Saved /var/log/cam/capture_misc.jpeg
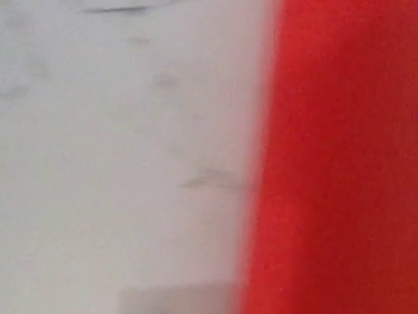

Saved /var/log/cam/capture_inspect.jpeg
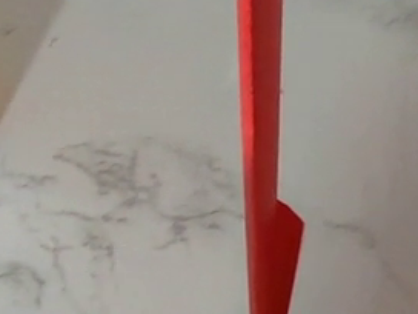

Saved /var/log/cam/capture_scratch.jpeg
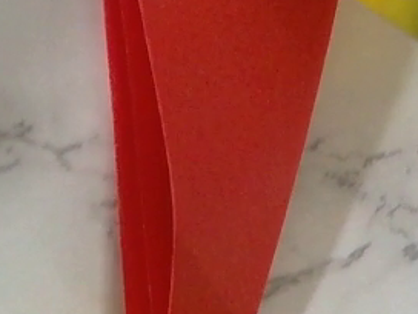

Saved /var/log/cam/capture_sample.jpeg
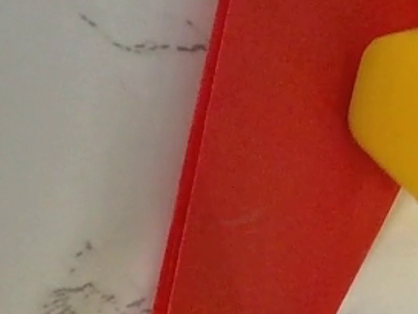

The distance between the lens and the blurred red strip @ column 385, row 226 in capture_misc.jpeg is 0.139 metres.
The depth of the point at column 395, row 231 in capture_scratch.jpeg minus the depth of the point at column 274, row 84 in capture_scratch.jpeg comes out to 0.024 metres.
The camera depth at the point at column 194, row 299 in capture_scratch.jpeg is 0.081 metres.
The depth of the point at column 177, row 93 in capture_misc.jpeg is 0.134 metres.
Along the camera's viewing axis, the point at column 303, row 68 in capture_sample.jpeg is 0.088 metres out.
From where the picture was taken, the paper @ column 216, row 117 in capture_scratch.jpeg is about 0.080 metres away.
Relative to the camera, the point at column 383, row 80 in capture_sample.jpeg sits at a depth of 0.085 metres.
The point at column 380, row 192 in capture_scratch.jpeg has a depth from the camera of 0.104 metres.
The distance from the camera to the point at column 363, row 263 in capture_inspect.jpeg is 0.194 metres.
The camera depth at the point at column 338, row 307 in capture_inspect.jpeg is 0.193 metres.
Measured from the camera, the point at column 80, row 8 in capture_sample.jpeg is 0.072 metres away.
